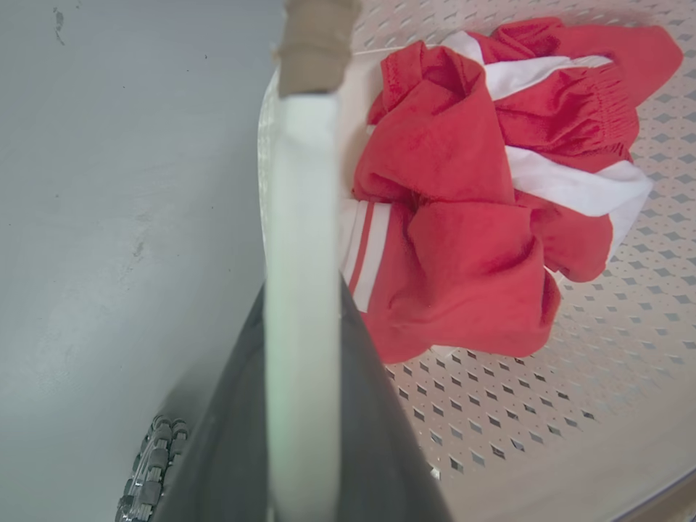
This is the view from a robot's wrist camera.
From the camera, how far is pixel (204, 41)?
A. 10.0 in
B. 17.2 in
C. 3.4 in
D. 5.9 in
B.
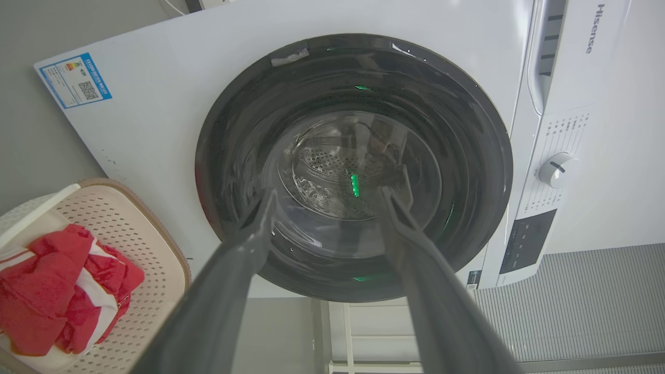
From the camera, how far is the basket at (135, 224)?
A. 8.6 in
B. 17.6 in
B.
